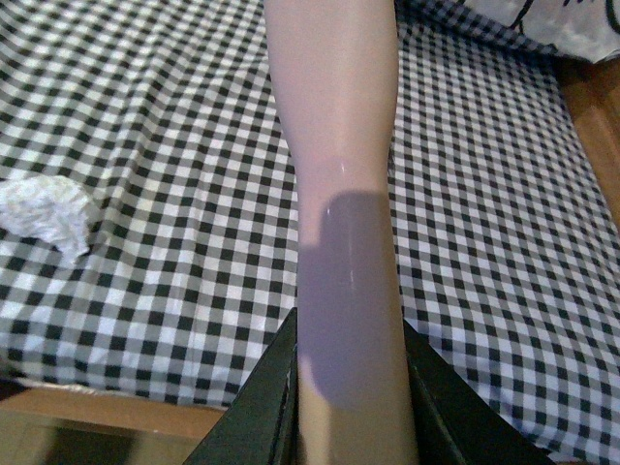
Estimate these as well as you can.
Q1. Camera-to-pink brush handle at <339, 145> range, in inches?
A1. 4 inches

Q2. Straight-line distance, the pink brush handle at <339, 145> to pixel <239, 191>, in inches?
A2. 10 inches

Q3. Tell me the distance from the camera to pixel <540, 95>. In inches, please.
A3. 23 inches

